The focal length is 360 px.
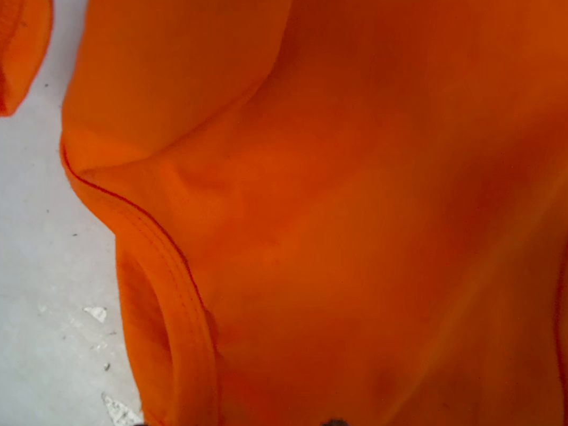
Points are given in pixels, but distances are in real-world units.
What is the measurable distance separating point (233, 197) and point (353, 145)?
0.047 metres

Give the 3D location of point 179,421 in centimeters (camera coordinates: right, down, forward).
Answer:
(-3.6, 6.7, 11.5)

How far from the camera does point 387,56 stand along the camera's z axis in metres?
0.144

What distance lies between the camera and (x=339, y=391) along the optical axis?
12.5 centimetres

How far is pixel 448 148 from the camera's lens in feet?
0.462

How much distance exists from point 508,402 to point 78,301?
163 millimetres

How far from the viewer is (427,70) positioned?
0.144 m

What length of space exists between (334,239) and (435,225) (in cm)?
3.6

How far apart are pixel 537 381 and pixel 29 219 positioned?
0.200m

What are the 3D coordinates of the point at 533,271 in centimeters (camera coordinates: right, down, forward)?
(8.7, 2.0, 14.0)

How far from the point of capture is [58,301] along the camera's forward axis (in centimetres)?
13.3

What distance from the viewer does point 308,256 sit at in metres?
0.132

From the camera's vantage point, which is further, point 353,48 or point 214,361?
point 353,48

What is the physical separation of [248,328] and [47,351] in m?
0.083

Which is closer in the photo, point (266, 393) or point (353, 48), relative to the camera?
point (266, 393)

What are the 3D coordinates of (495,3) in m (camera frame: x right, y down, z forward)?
(0.075, -0.070, 0.146)

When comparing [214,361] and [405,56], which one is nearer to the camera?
[214,361]

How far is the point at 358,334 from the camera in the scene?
13.0cm

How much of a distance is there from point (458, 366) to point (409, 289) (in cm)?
3.1

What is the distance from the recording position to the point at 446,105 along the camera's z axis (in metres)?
0.142

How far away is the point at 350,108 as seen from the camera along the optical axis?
0.141 metres
